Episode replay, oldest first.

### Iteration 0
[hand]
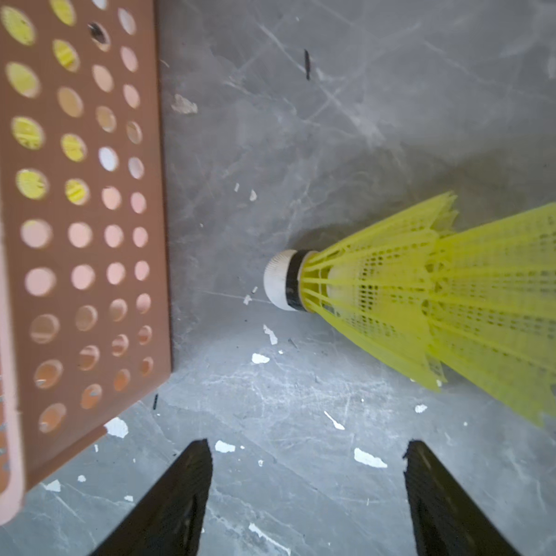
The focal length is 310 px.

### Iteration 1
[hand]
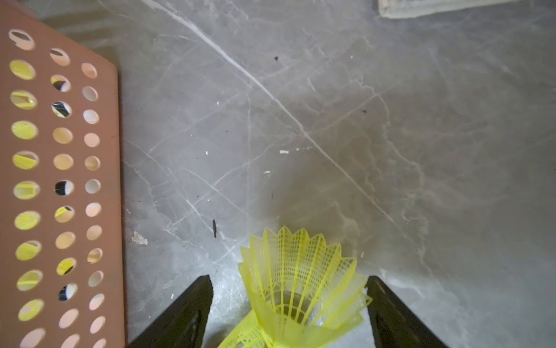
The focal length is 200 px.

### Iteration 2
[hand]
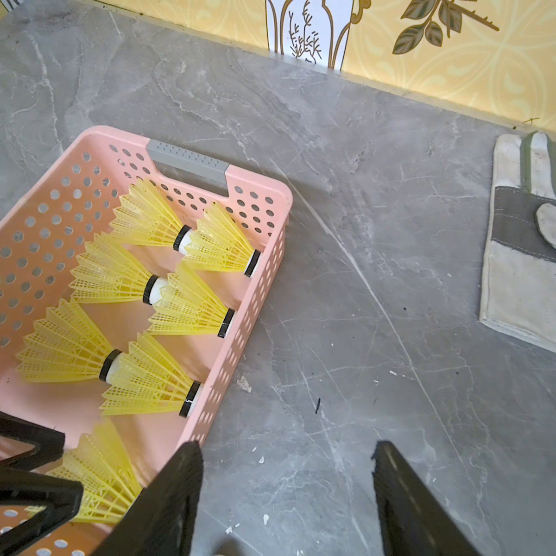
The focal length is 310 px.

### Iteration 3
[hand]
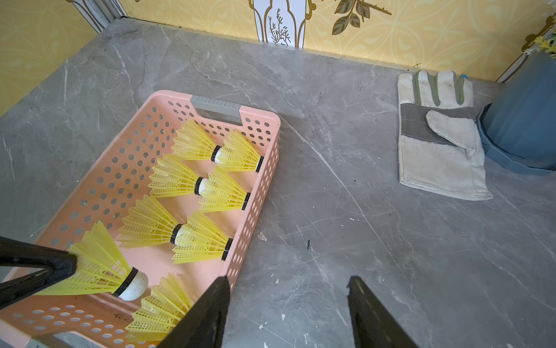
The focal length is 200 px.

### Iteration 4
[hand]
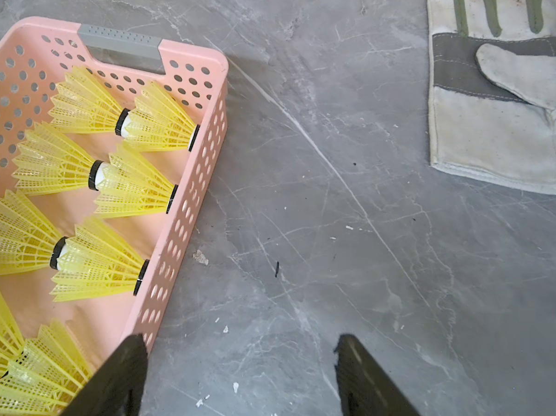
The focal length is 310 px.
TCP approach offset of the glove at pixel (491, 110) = 25 cm
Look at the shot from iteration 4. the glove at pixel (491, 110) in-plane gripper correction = right by 26 cm, up by 0 cm
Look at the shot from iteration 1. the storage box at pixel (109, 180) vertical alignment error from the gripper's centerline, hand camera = up by 2 cm
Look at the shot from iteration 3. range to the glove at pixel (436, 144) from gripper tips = 37 cm
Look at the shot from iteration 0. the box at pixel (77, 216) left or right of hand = left
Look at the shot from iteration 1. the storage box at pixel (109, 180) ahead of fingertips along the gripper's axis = 6 cm
